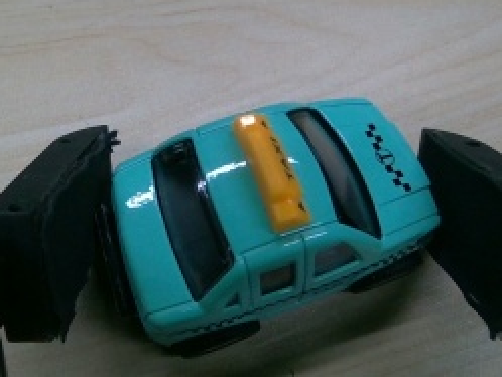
The span of the teal toy taxi along its longest direction is 2 inches.
The image puts the black checkered strip at a depth of 3 inches.
